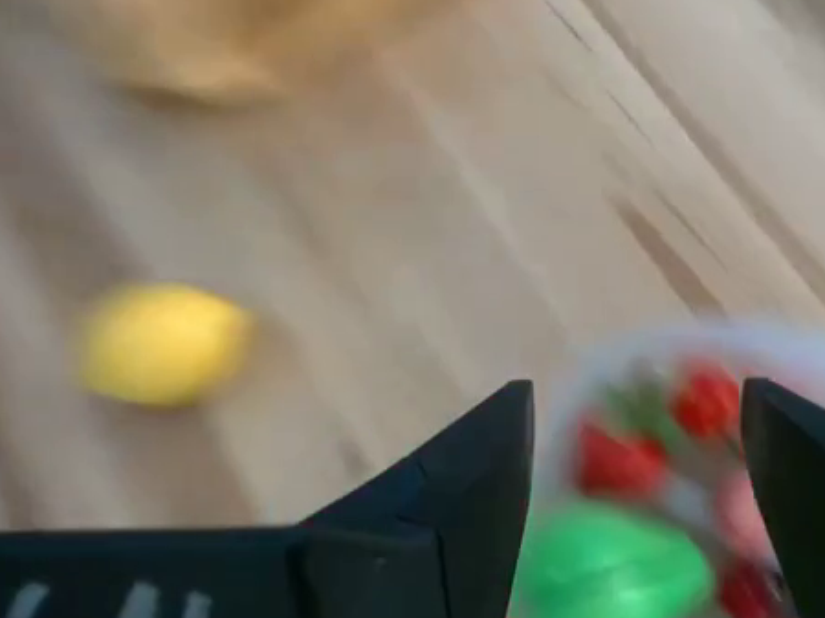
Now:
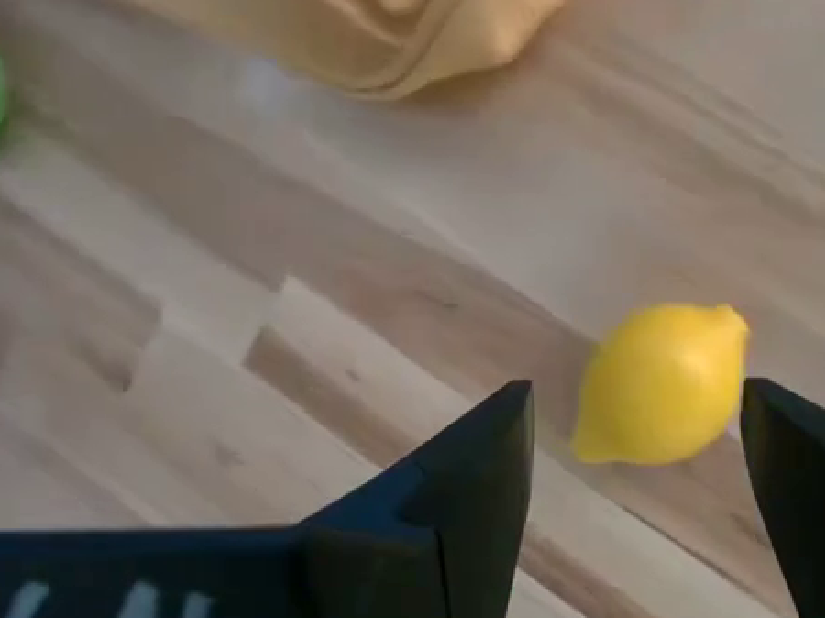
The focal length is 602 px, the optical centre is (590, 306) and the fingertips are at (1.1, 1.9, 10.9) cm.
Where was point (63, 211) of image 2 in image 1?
out of view
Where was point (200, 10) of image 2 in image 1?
out of view
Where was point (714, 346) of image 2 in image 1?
[198, 318]
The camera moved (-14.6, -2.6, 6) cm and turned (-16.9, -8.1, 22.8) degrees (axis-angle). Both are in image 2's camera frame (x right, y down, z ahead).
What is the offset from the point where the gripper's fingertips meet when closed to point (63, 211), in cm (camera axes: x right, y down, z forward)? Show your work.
Match in image 1: out of view, so can't triangulate
Estimated depth ≈ 24.0 cm
Right of the camera ≈ -21.4 cm
Down from the camera ≈ -3.8 cm
Offset = (right, down, depth) − fingertips = (-21.4, -3.8, 24.0) − (1.1, 1.9, 10.9) = (-22.5, -5.7, 13.1) cm
Would closing now pinch that exact spot? no
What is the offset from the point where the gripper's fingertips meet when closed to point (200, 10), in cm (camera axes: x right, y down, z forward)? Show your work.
Match in image 1: out of view, so can't triangulate
Estimated depth ≈ 20.5 cm
Right of the camera ≈ -13.5 cm
Down from the camera ≈ -10.2 cm
Offset = (right, down, depth) − fingertips = (-13.5, -10.2, 20.5) − (1.1, 1.9, 10.9) = (-14.6, -12.1, 9.6) cm
Would closing now pinch that exact spot? no
